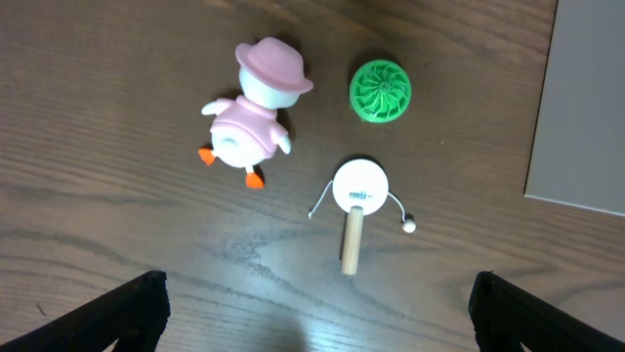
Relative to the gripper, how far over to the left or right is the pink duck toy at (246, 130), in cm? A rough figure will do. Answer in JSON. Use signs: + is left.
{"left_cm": 5}
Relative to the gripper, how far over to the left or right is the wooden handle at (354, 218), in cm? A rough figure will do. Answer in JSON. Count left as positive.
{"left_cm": -4}
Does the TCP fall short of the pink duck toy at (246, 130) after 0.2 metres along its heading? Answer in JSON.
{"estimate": false}
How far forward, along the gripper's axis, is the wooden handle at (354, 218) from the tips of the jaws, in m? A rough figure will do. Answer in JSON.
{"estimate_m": 0.17}
